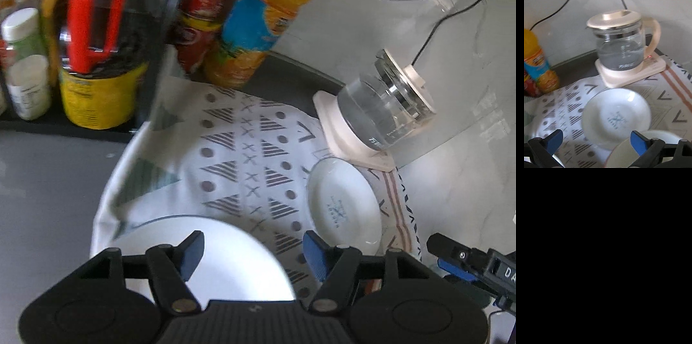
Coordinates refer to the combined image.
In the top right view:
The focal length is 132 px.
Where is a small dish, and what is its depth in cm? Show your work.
Location: (616, 114)
Endpoints: (583, 133), (644, 99)
Size in the image = sqrt((644 - 583)^2 + (133 - 99)^2) = 70 px
Real size: about 18.1 cm
Depth = focal length * real size / size in the image = 132 * 18.1 / 70 = 34.1 cm
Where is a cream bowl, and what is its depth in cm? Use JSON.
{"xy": [623, 156], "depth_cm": 20.5}
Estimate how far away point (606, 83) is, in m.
0.42
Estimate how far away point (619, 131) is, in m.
0.33
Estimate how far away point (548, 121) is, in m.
0.40
